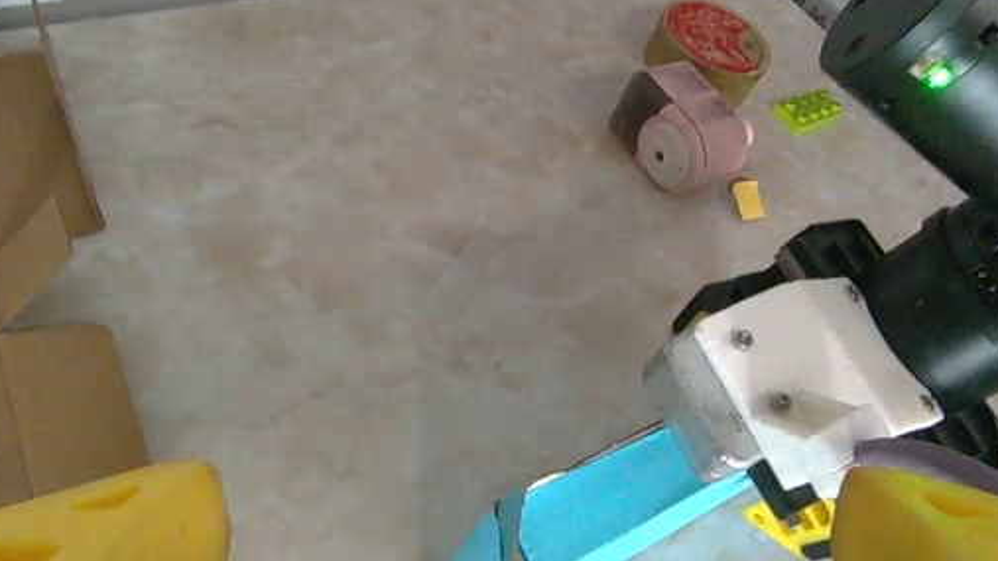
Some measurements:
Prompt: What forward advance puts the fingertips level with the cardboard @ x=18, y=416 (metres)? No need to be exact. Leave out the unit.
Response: 0.20

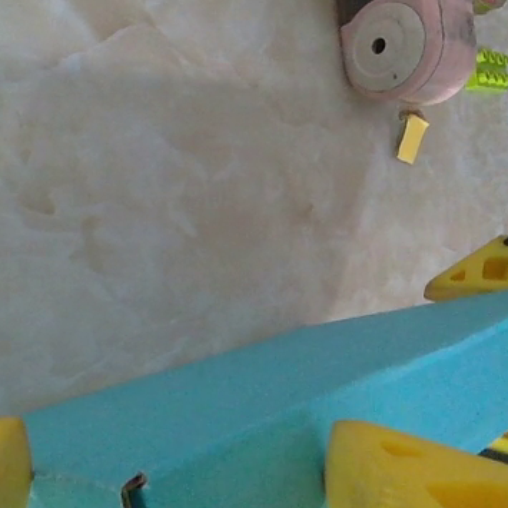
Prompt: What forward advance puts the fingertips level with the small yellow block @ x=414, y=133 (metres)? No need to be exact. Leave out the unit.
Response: 0.29

